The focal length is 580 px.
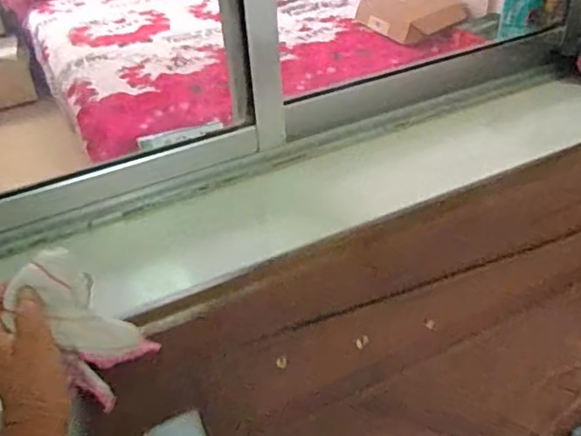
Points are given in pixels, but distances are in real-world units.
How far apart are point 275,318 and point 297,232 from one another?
0.863 ft

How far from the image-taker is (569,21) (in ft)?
3.48

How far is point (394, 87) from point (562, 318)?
42.4 centimetres

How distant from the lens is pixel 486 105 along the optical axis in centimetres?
97.8

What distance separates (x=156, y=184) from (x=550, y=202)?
1.675 feet

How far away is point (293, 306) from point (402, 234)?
14.4cm

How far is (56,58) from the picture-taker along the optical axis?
2447 mm

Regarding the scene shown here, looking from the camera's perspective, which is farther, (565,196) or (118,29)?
(118,29)

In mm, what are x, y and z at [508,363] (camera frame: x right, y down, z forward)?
(293, 196, 781)

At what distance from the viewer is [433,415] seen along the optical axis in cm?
75.5

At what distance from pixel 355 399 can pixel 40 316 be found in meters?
0.40

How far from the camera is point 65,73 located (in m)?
2.41

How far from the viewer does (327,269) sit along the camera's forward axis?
0.61m

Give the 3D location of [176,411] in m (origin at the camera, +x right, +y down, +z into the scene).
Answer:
(-0.115, 0.196, 0.576)

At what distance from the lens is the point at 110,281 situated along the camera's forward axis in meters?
0.76

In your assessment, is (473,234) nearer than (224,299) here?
No

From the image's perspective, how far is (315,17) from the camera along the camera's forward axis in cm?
250.3

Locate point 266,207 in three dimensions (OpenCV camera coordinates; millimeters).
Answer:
(-36, -15, 858)

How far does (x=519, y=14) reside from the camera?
3.418 ft

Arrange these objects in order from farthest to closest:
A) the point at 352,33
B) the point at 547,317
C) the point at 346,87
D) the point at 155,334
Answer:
the point at 352,33 > the point at 346,87 > the point at 547,317 > the point at 155,334

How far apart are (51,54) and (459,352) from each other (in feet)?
7.46

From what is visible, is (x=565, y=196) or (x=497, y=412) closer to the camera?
(x=565, y=196)

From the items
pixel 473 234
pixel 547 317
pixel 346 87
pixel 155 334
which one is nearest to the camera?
pixel 155 334
